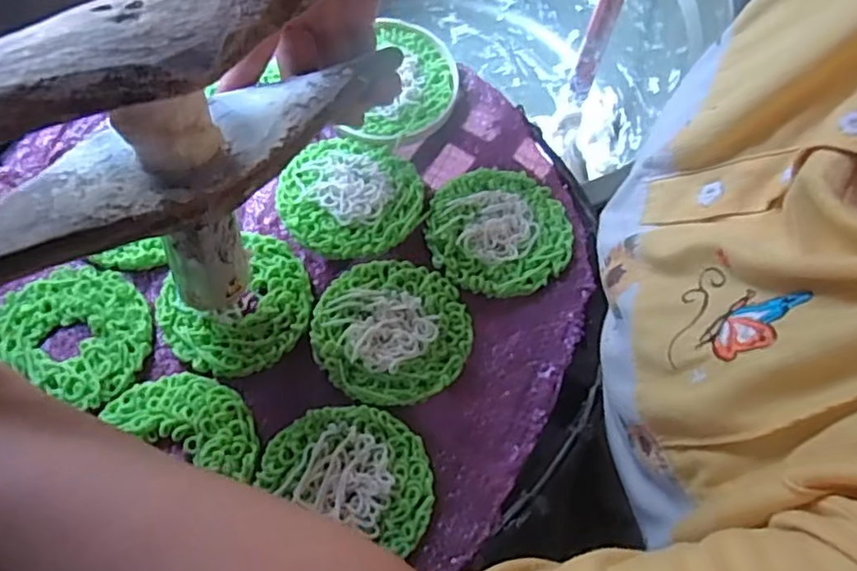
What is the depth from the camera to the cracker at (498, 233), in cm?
35.8
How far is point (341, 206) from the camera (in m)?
0.359
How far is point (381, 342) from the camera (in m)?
0.330
